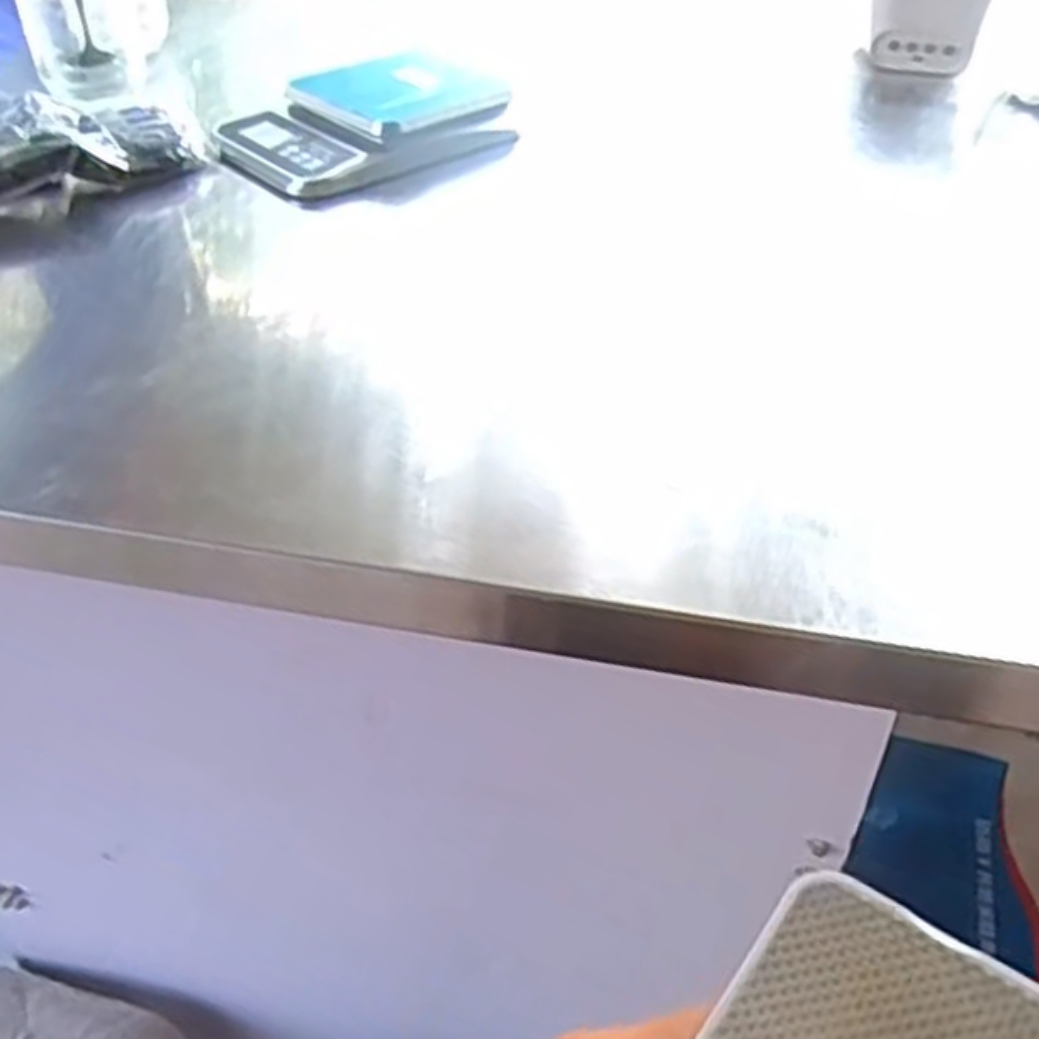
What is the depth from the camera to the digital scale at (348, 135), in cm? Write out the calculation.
Edges: (224, 163), (505, 82)
Real size across the view ≈ 20.5 cm
Size in pixels = √((505 − 224)² + (163 − 82)²) = 292 px
Focal length ≈ 1060 px
Depth = focal length × real size ÷ size in pixels = 1060 × 20.5 ÷ 292 = 74.4 cm
